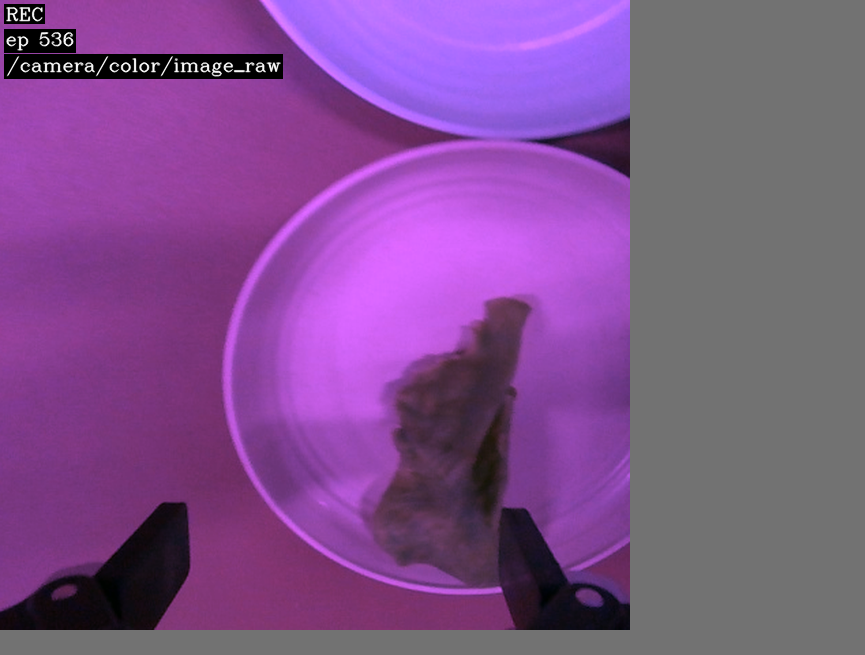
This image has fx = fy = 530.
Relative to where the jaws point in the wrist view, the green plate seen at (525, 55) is 15.6 cm up.
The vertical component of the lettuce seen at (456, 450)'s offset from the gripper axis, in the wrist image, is 1.5 cm up.
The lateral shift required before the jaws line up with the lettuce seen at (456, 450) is 4.0 cm right.
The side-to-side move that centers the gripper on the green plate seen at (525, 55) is 6.1 cm right.
